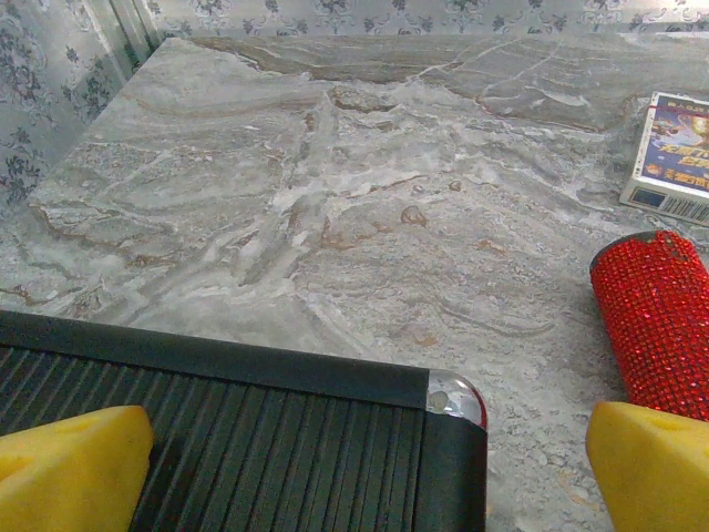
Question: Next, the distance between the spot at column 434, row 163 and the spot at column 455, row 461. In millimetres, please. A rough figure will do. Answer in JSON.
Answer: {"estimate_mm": 195}

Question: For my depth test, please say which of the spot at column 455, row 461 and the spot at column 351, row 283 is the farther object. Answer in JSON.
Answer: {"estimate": "spot at column 351, row 283"}

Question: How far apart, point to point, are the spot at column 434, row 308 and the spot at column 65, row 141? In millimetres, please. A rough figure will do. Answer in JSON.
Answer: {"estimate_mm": 342}

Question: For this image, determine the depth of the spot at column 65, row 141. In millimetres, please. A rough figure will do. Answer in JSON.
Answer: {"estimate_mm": 355}

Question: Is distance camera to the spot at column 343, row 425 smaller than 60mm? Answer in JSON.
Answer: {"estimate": false}

